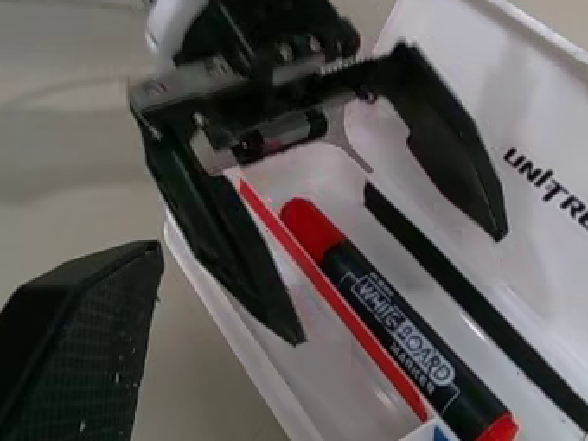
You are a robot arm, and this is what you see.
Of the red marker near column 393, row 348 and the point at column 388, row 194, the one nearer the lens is the red marker near column 393, row 348.
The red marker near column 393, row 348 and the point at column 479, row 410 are 0.035 meters apart.
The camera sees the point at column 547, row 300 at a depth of 0.253 meters.
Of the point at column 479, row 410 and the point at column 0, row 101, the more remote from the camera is the point at column 0, row 101.
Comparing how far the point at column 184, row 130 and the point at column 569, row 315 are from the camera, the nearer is the point at column 184, row 130.
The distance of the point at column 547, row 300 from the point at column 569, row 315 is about 0.010 meters.
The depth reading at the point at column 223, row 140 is 0.225 meters.
